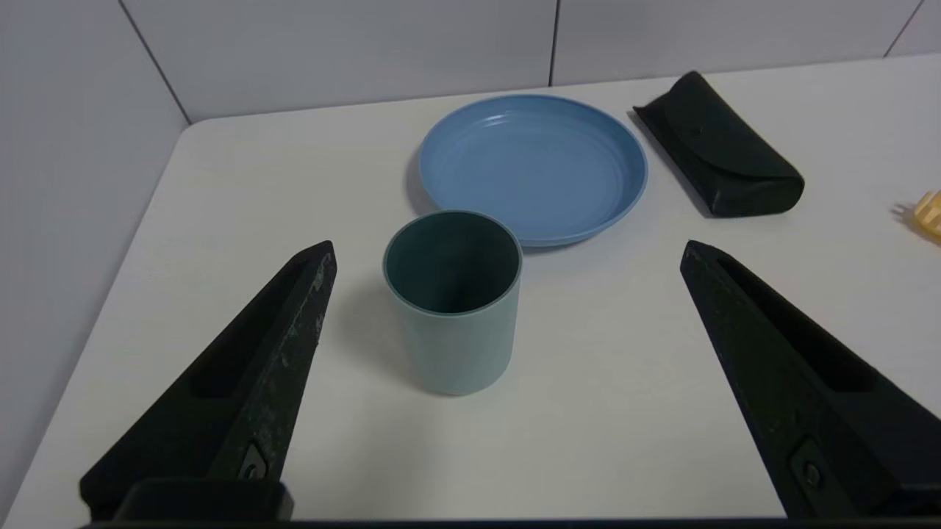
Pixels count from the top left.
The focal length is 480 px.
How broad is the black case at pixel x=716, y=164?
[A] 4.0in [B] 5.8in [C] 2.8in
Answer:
C
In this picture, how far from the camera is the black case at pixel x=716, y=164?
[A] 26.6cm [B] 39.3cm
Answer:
B
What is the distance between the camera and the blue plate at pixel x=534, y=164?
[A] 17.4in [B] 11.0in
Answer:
A
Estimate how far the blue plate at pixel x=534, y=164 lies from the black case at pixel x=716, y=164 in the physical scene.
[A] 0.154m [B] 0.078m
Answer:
A
